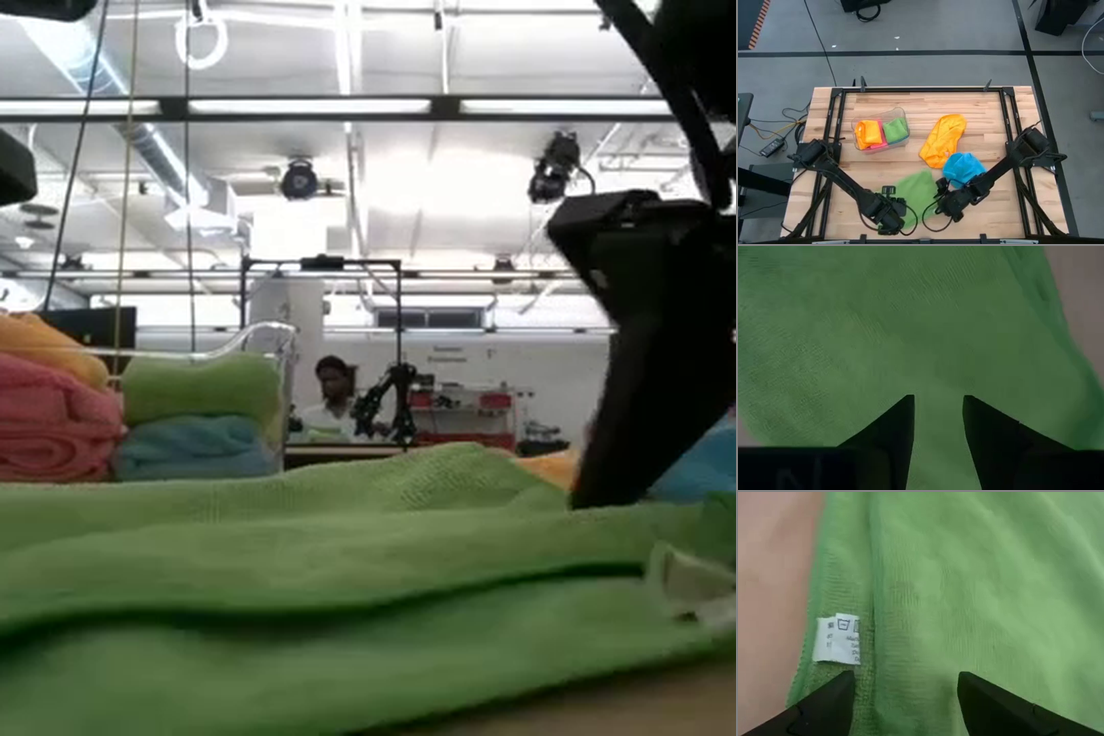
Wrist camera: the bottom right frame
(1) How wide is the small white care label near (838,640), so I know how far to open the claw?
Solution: 0.018 meters
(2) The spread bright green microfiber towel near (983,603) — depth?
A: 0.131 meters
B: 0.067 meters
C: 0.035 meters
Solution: A
